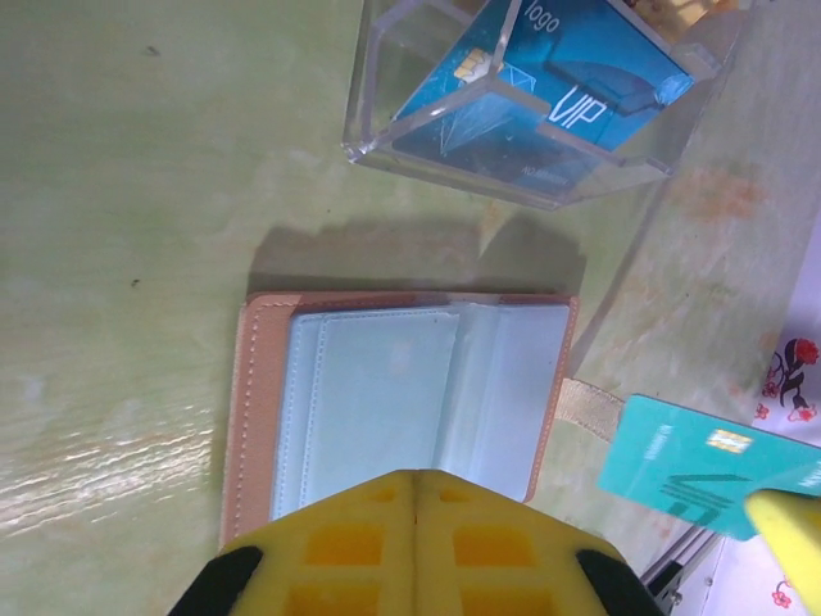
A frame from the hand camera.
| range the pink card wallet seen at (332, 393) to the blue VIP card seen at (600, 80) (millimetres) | 116 |
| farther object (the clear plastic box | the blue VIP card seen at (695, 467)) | blue VIP card |
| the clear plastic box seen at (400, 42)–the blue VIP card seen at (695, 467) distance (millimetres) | 156 |
